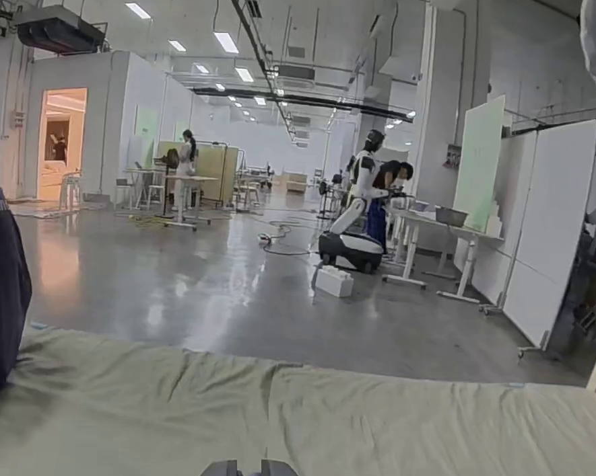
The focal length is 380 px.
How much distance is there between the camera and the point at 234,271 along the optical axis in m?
3.542

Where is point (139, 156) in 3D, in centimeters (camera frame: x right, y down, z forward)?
(-283.8, -156.2, 657.0)

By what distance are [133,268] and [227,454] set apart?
3.034 meters

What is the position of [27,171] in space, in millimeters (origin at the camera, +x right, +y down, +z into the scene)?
(-4911, -1422, 5884)

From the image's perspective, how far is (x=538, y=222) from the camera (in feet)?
9.788

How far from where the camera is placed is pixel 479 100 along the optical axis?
546.6cm

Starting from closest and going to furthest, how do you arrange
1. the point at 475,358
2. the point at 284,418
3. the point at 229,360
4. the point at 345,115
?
the point at 284,418, the point at 229,360, the point at 475,358, the point at 345,115

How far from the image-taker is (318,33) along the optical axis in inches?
274.30

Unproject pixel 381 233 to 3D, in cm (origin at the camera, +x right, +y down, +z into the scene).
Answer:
(96.4, -6.5, 439.7)

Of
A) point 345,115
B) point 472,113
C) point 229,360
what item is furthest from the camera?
point 345,115

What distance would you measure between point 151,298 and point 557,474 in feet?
8.458

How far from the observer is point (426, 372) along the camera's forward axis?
2.008m

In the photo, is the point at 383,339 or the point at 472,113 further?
the point at 472,113

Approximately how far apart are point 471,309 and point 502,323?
34.1 centimetres

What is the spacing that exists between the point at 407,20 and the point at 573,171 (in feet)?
15.933

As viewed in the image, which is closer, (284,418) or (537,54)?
(284,418)

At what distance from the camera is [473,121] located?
14.000ft

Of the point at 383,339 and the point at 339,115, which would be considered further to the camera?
the point at 339,115

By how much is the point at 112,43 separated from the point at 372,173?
225.02 inches

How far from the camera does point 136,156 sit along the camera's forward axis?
6461 millimetres

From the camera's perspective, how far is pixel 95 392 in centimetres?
61.9

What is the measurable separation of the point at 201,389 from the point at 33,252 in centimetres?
366.0

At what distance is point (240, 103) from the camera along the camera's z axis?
22.786 feet
